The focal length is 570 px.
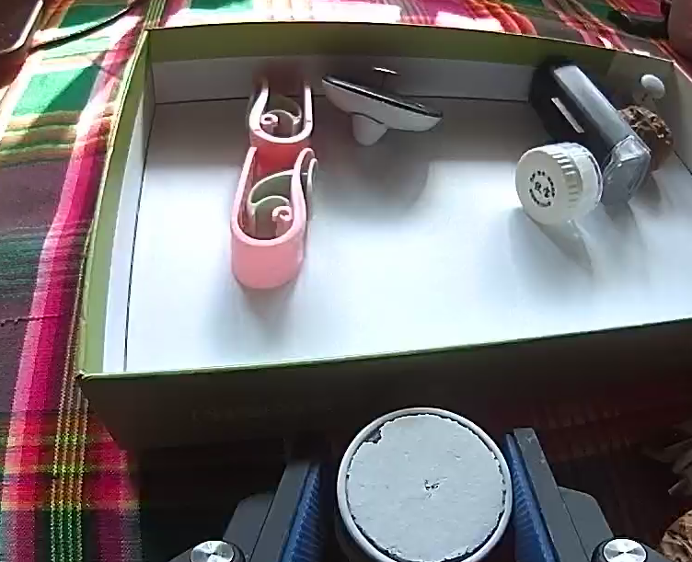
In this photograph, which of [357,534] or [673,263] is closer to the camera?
[357,534]

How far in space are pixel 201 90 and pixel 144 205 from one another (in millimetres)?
62

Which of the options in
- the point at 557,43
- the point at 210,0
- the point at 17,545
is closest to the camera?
the point at 17,545

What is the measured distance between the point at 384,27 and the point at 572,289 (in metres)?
0.122

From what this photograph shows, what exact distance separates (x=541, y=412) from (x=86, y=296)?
119mm

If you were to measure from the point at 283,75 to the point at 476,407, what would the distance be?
0.141 m

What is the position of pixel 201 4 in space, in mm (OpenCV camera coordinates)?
(-83, -152, 280)

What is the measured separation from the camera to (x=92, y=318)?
0.114 metres

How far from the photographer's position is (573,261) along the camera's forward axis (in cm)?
18.3

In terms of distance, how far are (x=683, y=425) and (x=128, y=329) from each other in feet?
0.528

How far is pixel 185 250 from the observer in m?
0.169

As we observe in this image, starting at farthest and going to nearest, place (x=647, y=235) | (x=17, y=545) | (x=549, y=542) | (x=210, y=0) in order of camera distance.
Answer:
(x=210, y=0), (x=647, y=235), (x=17, y=545), (x=549, y=542)

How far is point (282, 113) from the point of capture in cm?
19.5

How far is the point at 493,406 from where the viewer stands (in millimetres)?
143

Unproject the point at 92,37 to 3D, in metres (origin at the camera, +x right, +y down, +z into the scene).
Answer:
(-0.134, -0.125, 0.254)

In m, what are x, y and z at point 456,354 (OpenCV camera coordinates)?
(0.023, 0.015, 0.116)

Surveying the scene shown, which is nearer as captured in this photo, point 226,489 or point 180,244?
point 226,489

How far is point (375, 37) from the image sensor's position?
0.682 feet

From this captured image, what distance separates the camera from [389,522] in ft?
0.316

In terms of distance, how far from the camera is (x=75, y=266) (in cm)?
16.4

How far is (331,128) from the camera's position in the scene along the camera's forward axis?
8.34 inches

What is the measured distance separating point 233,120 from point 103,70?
8.2 centimetres

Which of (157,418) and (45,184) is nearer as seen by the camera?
(157,418)
